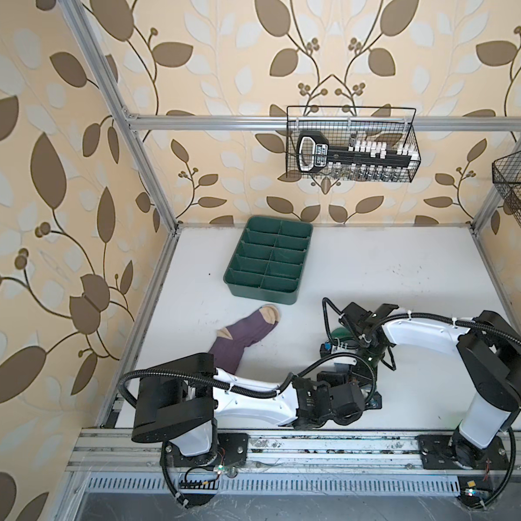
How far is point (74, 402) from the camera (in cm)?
75.7
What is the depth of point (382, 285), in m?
1.063
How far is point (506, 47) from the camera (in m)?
0.799
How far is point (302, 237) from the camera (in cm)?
110.8
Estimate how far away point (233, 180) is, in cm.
110.9
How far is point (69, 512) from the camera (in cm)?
68.0
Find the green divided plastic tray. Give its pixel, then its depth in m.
(268, 260), 1.038 m
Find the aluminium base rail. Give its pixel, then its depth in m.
(99, 464), 0.736 m
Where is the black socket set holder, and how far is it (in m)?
(360, 159), 0.847 m
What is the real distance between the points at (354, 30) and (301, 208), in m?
0.584
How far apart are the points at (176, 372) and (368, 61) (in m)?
0.841
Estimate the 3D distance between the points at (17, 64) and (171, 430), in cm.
72.9
